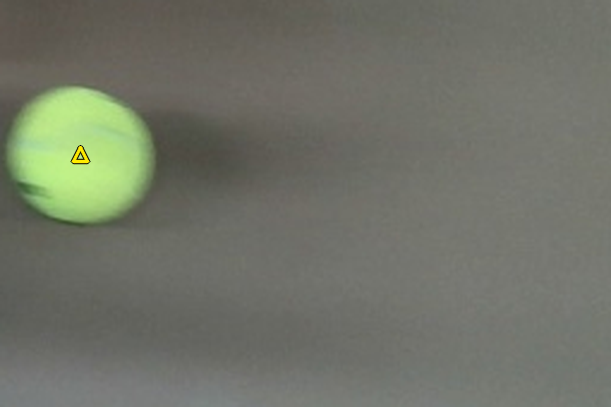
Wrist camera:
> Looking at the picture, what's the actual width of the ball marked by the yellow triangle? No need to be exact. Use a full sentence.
Edge to edge, the ball marked by the yellow triangle spans 75 mm.
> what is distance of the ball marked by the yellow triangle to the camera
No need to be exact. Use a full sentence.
The scene depth at the ball marked by the yellow triangle is 449 mm.
